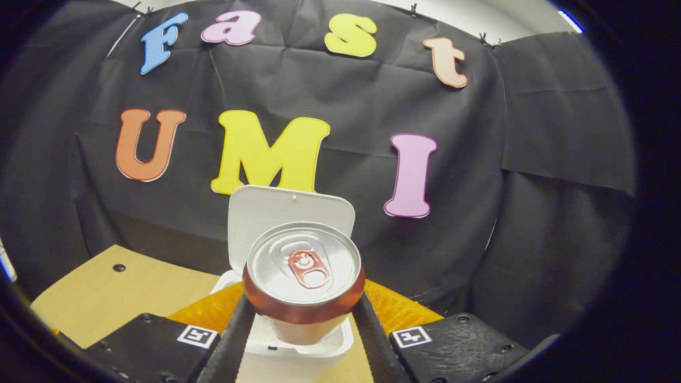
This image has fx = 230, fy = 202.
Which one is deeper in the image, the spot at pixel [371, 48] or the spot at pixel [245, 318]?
spot at pixel [371, 48]

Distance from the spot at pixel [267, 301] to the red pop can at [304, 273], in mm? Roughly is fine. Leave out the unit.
23

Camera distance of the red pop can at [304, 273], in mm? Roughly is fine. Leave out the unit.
93

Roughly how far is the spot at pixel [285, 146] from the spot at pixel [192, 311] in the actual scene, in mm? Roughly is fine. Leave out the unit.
603

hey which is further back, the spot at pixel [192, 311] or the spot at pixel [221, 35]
spot at pixel [221, 35]

